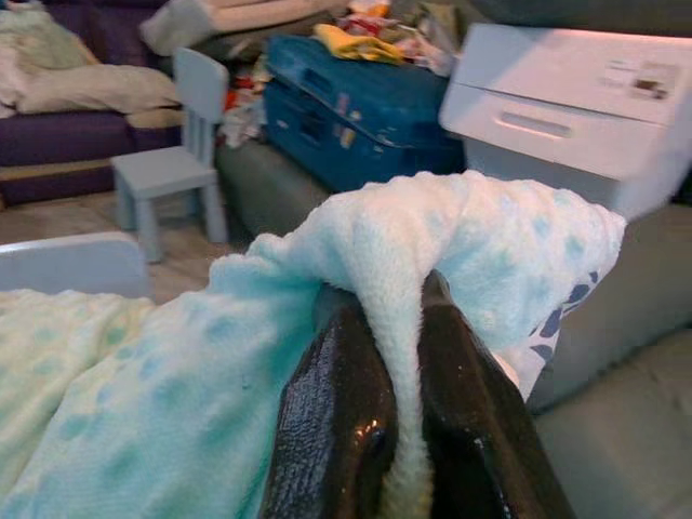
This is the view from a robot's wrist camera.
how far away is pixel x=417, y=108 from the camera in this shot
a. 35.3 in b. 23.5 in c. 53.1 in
a

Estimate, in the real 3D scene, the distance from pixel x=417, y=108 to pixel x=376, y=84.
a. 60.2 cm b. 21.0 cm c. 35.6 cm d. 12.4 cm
d

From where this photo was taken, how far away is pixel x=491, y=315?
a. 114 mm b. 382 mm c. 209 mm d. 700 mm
a

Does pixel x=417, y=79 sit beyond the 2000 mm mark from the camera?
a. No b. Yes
a

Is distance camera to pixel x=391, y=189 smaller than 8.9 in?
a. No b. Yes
b

